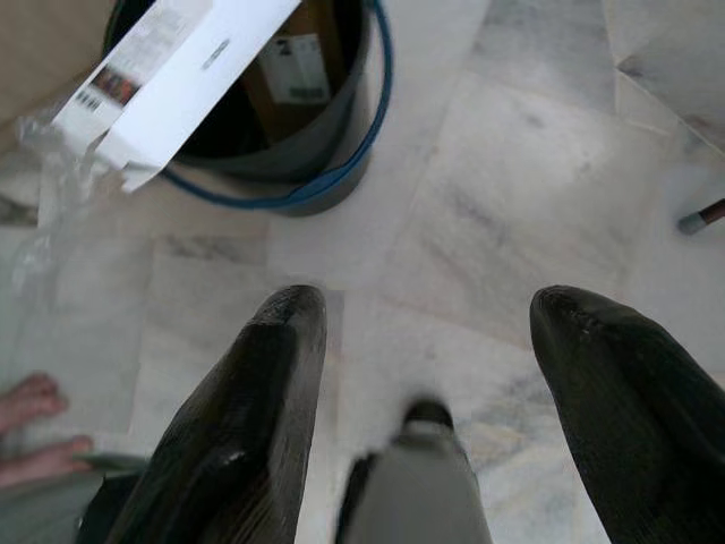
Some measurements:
which is deeper the point at (608, 103) or the bin at (323, 181)
Use a full sentence. Of the point at (608, 103) and the bin at (323, 181), the one sitting further away is the point at (608, 103).
Give me the range from the camera to the point at (271, 220). Use a full sentence. Measured from the camera, the point at (271, 220) is 745 mm away.
distance from camera to the point at (310, 31)? Use a full sentence. Along the camera's viewing axis, the point at (310, 31) is 528 mm out.
Guess how far the point at (147, 340) is from the lens. Use a full sentence. From the viewpoint of this photo, the point at (147, 340) is 739 mm away.
Now find how far the bin at (323, 181) is from the point at (310, 31). Use a full sentence. The direct distance between the point at (310, 31) and the bin at (323, 181) works out to 170 mm.
I'd like to know which is nearer the camera: the point at (286, 339) or the point at (48, 203). Use a full sentence. Out of the point at (286, 339) and the point at (48, 203), closest to the camera is the point at (286, 339).
What's the distance to the point at (537, 197) from the camera position? Tell me briefly. The point at (537, 197) is at a depth of 701 mm.
